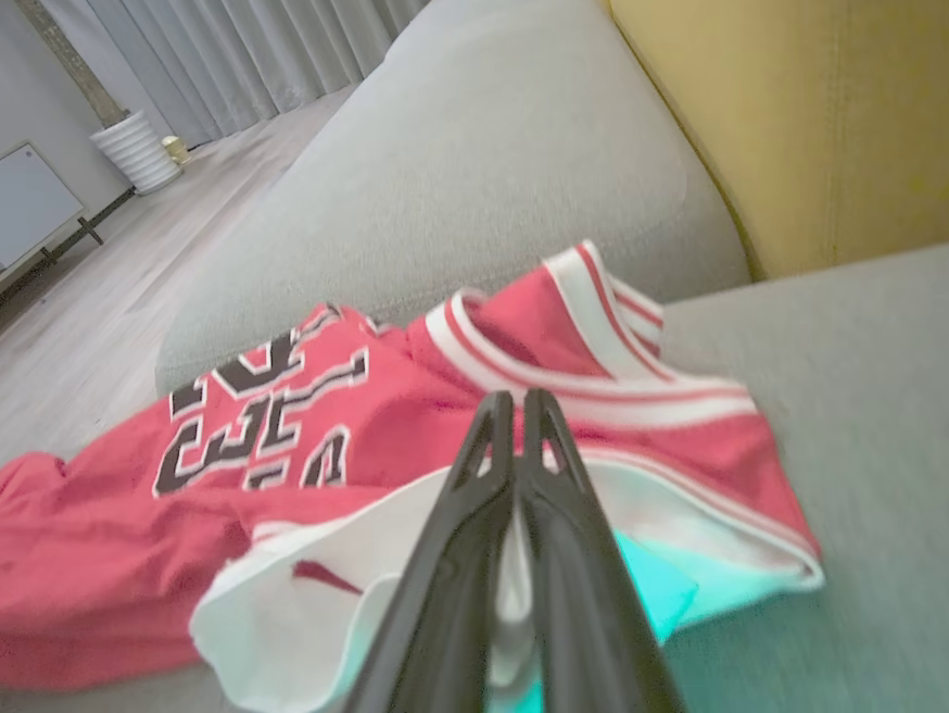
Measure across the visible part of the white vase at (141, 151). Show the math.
Actual size ≈ 29.0 cm
Opposite edges: (117, 169), (160, 138)
Size in pixels = √((160 − 117)² + (169 − 138)²) = 53 px
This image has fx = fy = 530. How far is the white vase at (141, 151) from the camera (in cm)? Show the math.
Depth = focal length × actual size ÷ size in pixels = 530 × 29.0 ÷ 53 = 290.0 cm
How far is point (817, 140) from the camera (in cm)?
31.7
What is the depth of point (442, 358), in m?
0.186
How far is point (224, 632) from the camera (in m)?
0.140
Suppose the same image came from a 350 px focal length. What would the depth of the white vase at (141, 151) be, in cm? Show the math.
Depth = focal length × actual size ÷ size in pixels = 350 × 29.0 ÷ 53 = 191.5 cm
